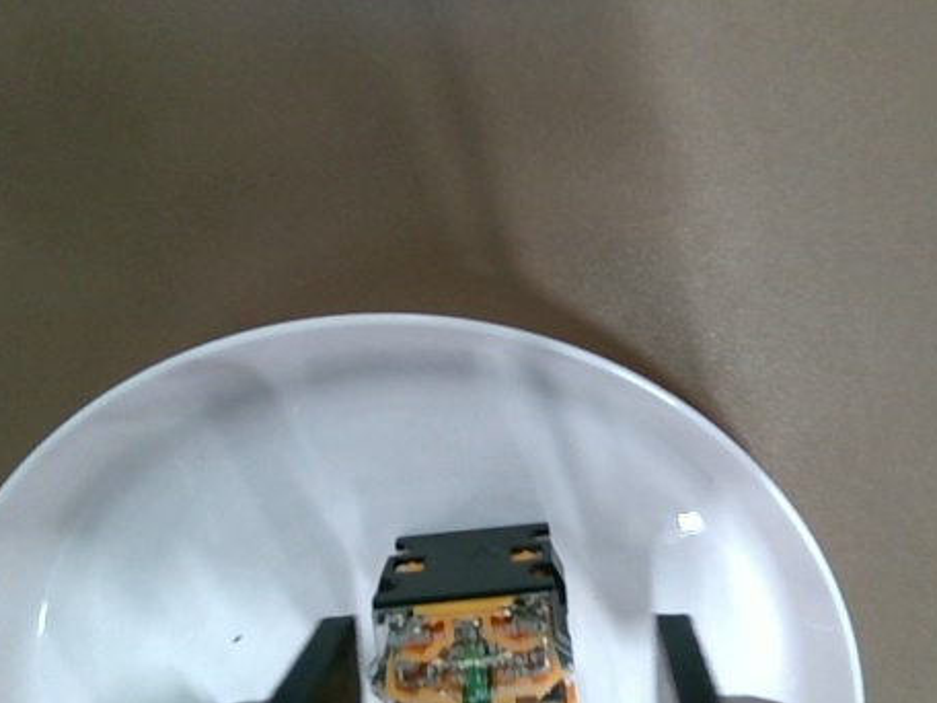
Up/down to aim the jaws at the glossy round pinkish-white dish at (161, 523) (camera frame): up
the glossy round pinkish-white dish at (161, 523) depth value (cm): 15.5
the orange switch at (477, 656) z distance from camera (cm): 13.8
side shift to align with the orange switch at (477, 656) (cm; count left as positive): 0.3
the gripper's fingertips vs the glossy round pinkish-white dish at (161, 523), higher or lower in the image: lower
